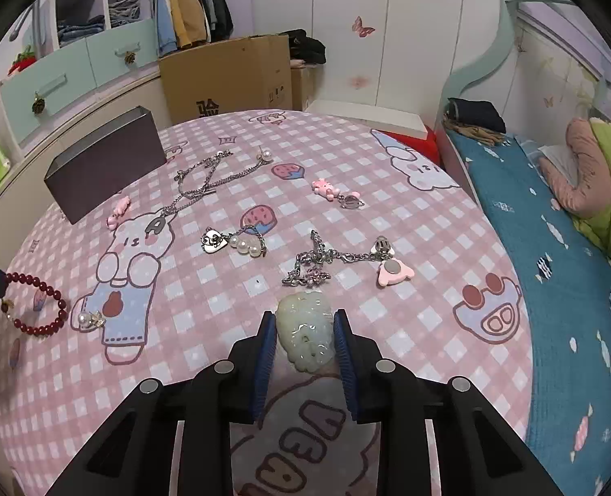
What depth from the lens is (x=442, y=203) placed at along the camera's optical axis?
192mm

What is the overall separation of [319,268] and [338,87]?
148.6 cm

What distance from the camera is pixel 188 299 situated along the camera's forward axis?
13.7 centimetres

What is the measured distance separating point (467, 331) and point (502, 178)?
1008 millimetres

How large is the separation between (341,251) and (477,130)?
1.288 metres

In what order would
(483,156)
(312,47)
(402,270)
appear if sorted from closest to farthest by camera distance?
(402,270) < (483,156) < (312,47)

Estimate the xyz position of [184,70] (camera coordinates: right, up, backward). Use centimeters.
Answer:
(-44.2, 67.0, -67.9)

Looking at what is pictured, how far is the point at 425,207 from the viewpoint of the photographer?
0.613 feet

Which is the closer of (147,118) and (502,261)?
(502,261)

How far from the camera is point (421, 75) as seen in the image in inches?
41.42

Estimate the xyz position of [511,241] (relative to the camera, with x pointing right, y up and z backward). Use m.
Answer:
(0.596, 0.028, -0.543)

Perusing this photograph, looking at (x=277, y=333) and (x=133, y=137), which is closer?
(x=277, y=333)

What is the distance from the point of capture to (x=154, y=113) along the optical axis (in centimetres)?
78.1

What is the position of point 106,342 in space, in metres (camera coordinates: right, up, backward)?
(-0.127, -0.059, -0.114)

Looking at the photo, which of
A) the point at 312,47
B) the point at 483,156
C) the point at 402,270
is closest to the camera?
the point at 402,270

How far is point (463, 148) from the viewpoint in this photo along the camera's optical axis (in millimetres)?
907

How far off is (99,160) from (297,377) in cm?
27.5

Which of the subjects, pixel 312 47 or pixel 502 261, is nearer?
pixel 502 261

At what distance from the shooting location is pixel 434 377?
103 millimetres

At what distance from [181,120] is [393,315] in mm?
1098

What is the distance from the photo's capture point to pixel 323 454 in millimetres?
83

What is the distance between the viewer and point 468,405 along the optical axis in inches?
2.00

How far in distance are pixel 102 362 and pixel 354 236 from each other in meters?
0.187
